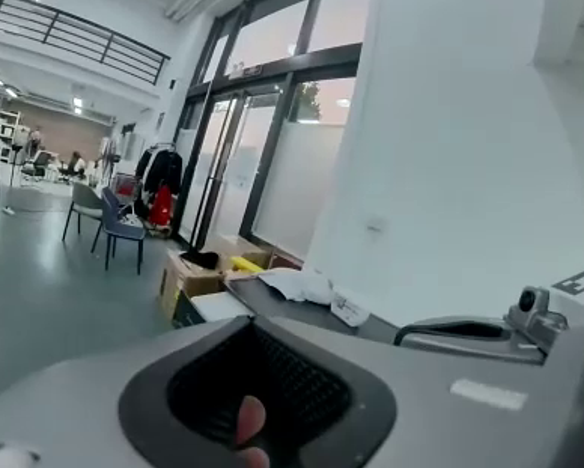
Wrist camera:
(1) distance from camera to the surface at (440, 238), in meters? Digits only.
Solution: 1.172
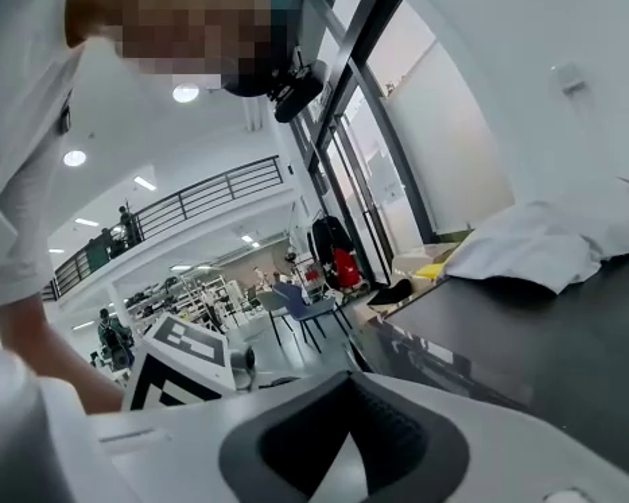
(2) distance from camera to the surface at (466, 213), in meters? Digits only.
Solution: 1.151
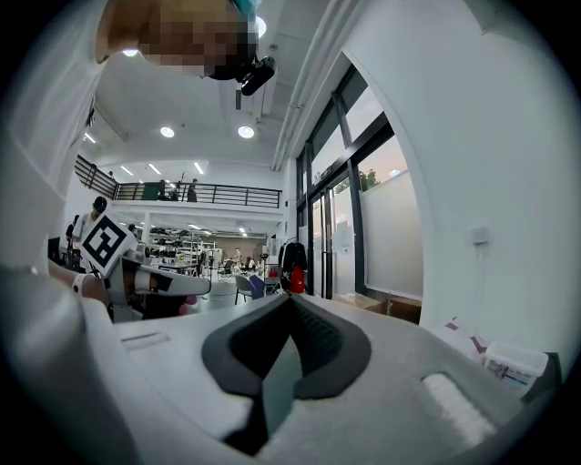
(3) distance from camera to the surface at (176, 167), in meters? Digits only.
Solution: 4.518
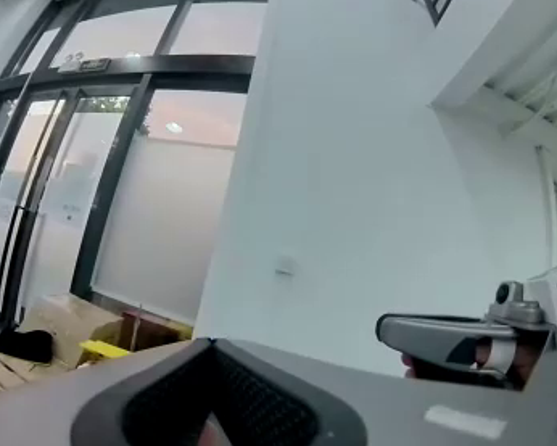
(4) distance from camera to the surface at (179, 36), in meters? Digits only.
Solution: 1.851
